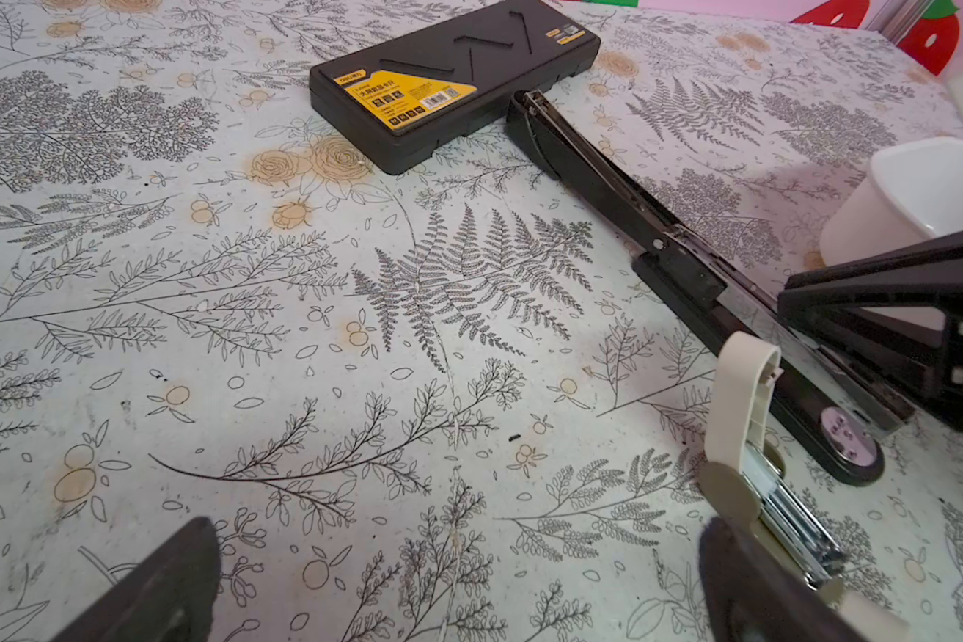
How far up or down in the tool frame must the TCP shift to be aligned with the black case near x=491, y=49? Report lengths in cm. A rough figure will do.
up: 5 centimetres
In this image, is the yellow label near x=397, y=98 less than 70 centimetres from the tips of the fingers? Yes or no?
yes
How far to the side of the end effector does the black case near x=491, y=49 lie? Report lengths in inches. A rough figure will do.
right: 1 inch
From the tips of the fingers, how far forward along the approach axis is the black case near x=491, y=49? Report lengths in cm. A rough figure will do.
about 35 centimetres
